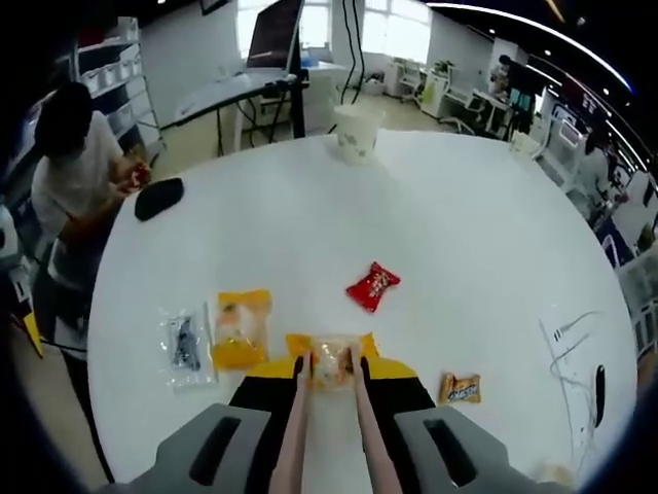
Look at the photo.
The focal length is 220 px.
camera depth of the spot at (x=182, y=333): 15.1 cm.
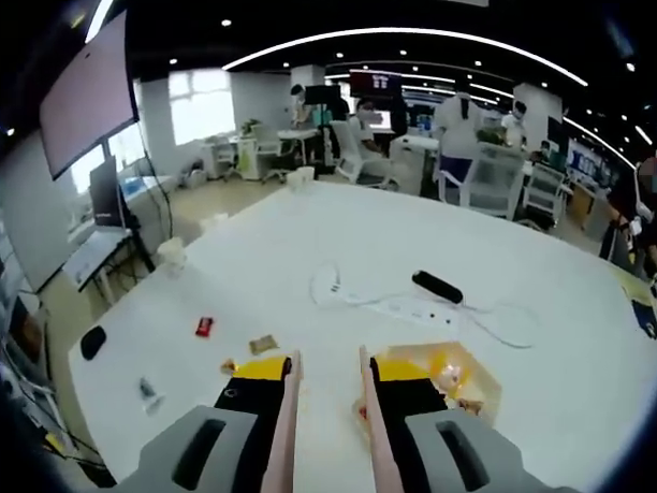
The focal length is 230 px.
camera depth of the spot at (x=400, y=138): 246.9 cm.
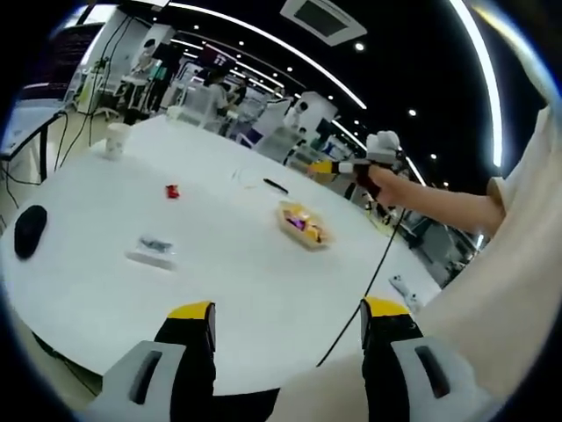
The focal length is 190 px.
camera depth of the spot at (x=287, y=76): 464.6 cm.
